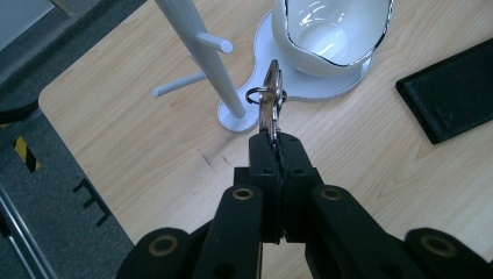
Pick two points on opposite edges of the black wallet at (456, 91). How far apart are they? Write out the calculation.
True span ≈ 9.2 cm
Opposite edges: (443, 61), (473, 127)
Span in the image = √((473 - 443)² + (127 - 61)²) = 72 px
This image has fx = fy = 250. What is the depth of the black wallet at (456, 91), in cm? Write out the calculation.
Distance from the camera = focal length × true span / span in the image = 250 × 9.2 / 72 = 31.9 cm
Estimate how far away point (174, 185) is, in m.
0.350
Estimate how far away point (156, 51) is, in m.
0.402
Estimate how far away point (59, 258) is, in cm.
98.2
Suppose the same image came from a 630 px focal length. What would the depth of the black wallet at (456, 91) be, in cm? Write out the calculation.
Distance from the camera = focal length × true span / span in the image = 630 × 9.2 / 72 = 80.5 cm
